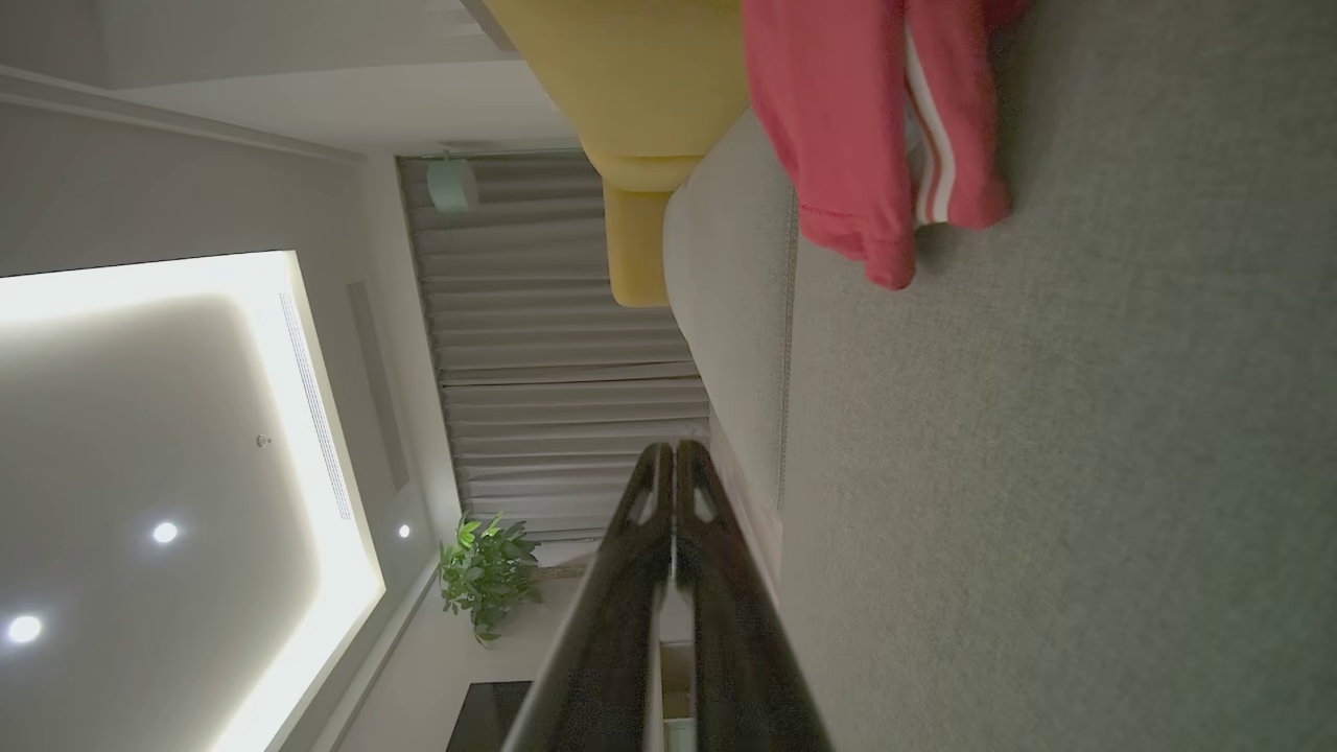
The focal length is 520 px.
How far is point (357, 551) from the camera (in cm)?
320.6
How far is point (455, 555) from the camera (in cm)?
356.6
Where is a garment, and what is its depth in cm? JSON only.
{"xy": [861, 64], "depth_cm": 15.7}
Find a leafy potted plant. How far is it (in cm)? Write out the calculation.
Position in the image: (489, 562)
Edges: (440, 584), (531, 575)
Apparent size = sqrt((531 - 440)**2 + (584 - 575)**2) = 91 px
Real size ~ 60.4 cm
Distance = focal length * real size / apparent size = 520 * 60.4 / 91 = 345.1 cm
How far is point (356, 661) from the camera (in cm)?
303.2
